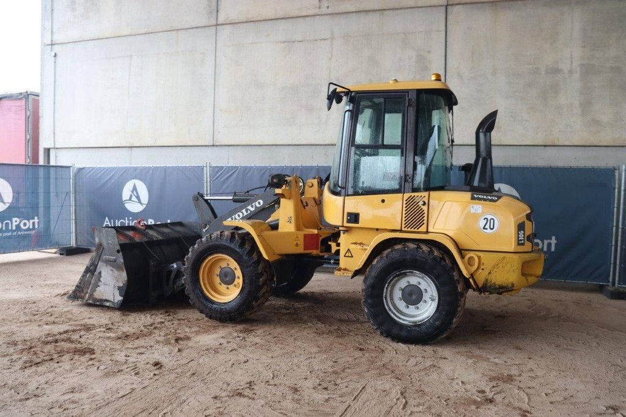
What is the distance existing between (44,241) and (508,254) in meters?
9.69

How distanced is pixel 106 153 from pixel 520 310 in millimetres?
10272

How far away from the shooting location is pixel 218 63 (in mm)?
11602

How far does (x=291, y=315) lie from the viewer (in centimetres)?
639

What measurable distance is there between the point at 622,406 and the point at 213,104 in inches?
387

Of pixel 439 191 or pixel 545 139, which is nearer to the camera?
pixel 439 191

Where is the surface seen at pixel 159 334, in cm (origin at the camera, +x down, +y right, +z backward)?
(134, -164, -544)

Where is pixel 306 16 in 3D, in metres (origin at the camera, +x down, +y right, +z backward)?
(-4.10, -0.14, -10.90)

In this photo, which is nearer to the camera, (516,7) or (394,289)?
(394,289)

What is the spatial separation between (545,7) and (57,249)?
11.3m

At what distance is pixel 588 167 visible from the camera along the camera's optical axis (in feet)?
27.2

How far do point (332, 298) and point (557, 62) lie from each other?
604 cm

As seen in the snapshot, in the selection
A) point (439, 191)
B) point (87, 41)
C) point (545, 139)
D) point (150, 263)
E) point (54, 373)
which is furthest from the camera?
point (87, 41)

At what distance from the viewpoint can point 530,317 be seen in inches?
259

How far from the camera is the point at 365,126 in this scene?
17.8ft

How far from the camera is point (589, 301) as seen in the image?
771 centimetres

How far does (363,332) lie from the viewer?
5.65 metres

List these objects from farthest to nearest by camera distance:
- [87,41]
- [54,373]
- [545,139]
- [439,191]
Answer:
[87,41]
[545,139]
[439,191]
[54,373]

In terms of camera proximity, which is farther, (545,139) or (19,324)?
(545,139)

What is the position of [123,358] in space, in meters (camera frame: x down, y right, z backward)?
(1.38, -1.74, -4.70)

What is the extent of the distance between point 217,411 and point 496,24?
8808 millimetres

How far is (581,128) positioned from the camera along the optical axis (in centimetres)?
916

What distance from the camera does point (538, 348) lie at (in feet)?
17.3
